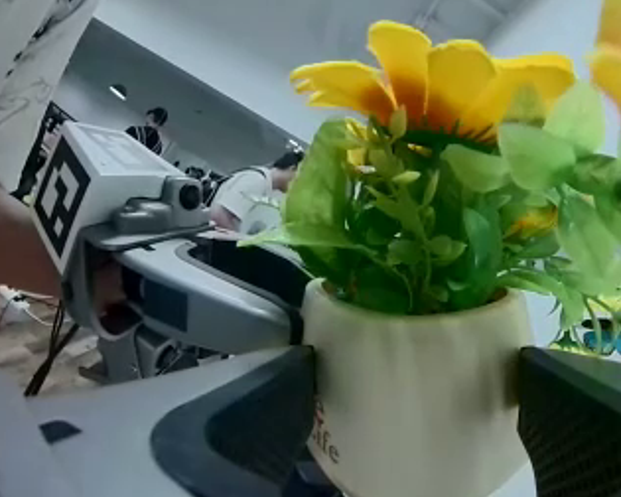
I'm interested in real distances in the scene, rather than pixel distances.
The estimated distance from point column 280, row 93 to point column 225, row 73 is 0.6 meters.
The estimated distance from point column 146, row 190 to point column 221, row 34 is 3.6 meters.
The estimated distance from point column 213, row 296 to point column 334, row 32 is 3.3 meters.
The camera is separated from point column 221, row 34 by 2.8 meters.
